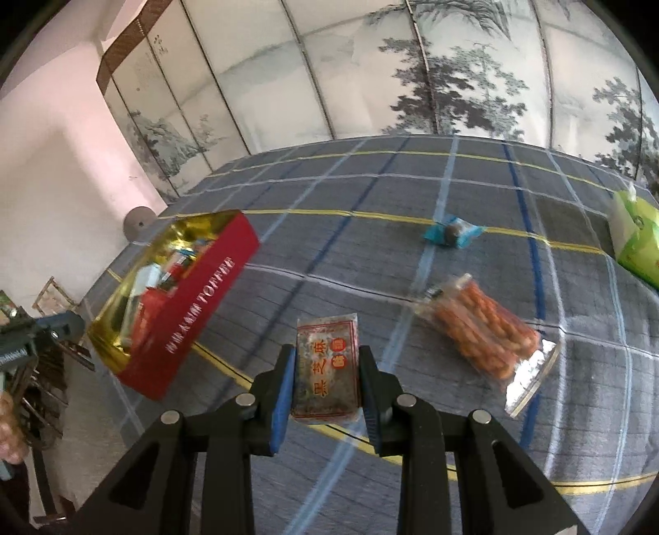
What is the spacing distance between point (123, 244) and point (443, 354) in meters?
3.439

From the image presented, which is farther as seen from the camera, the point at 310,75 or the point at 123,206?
the point at 123,206

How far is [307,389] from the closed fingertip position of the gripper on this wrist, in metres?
0.029

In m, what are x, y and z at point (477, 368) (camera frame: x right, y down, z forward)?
(0.094, 0.052, 0.129)

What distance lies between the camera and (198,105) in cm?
109.2

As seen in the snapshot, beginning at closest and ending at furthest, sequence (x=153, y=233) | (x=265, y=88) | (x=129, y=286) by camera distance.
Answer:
1. (x=129, y=286)
2. (x=153, y=233)
3. (x=265, y=88)

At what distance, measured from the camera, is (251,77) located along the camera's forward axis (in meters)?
0.874

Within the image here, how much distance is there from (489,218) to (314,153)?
431 mm

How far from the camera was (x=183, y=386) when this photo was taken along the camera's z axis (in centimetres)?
19.1

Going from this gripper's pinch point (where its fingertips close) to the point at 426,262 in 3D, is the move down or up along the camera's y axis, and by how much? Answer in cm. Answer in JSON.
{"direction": "up", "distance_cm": 5.6}

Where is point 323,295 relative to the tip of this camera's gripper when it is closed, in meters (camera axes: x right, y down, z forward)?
(-0.002, -0.027, 0.091)

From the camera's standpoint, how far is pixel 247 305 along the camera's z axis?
24.0 centimetres

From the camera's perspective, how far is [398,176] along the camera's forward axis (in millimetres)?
339

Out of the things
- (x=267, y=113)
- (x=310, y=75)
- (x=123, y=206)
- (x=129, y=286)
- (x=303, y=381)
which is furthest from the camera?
(x=123, y=206)

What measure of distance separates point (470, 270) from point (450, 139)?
1.255ft

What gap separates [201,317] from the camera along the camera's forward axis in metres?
0.234

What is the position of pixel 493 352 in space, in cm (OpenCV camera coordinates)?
(10.0, 4.0, 12.3)

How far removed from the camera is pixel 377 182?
1.116 feet

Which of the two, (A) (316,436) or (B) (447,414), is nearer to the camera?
(B) (447,414)

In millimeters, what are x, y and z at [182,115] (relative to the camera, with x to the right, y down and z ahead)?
(-945, -1121, 1202)

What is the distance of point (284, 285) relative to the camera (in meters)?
0.244

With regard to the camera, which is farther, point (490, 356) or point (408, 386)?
point (408, 386)

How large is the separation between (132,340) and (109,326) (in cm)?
10.9

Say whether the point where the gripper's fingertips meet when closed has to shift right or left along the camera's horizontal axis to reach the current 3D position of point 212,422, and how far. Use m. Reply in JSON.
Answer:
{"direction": "left", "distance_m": 0.035}

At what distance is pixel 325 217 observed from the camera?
0.310 metres

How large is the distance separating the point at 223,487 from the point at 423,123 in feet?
3.543

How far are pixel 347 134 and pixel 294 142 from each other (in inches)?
11.35
